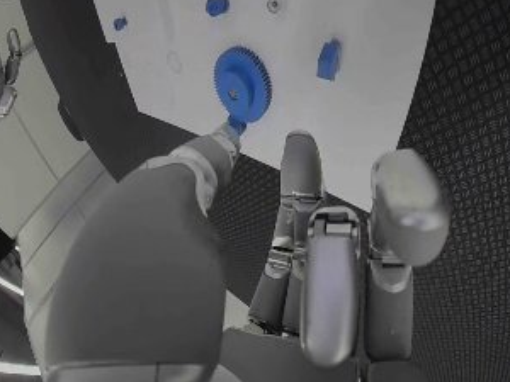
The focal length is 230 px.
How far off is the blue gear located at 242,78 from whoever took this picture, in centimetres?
18.5
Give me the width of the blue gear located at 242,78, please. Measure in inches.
1.9
